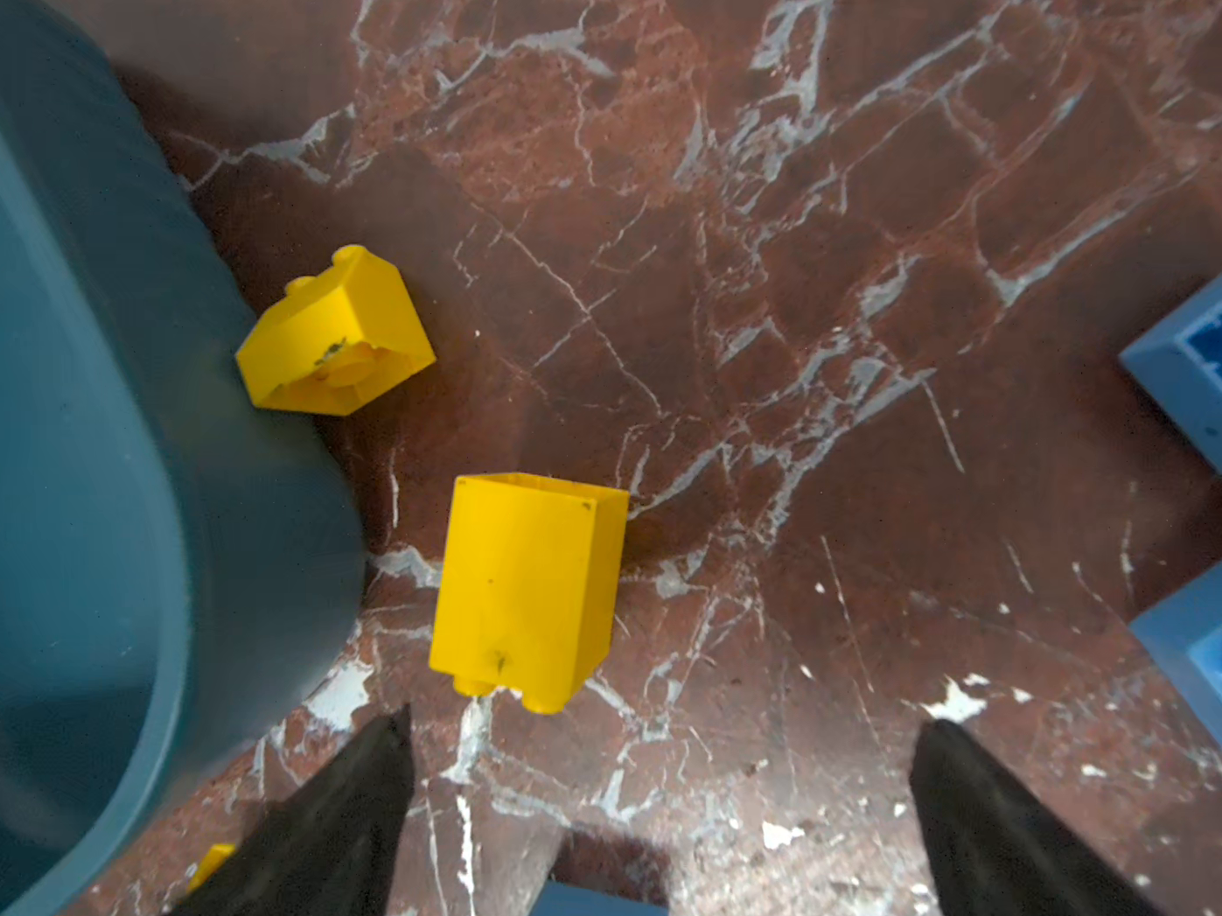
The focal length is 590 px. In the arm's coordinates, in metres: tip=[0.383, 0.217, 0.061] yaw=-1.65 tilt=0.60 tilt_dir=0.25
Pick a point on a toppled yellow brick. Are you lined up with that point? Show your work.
Toppled yellow brick: pixel (528, 589)
Where the gripper would land, going straight down: (695, 648)
Offset right in the image ≈ -0.030 m
Offset up in the image ≈ 0.018 m
Image right, in the arm's axes = (cos(yaw), sin(yaw)) = (cos(-1.65), sin(-1.65)) = (-0.079, -0.997)
Image up, in the arm's axes = (-sin(yaw), cos(yaw)) = (0.997, -0.079)
Move = offset right × image right + offset up × image up = -0.030 × (-0.079, -0.997) + 0.018 × (0.997, -0.079) = (0.020, 0.028) m
New position = tip + move = (0.383, 0.217) + (0.020, 0.028) = (0.403, 0.245) m
Distance to move = √(0.020² + 0.028²) = 0.034 m
Lined up (within 0.02 m)? 0.034 ≥ 0.02, so no
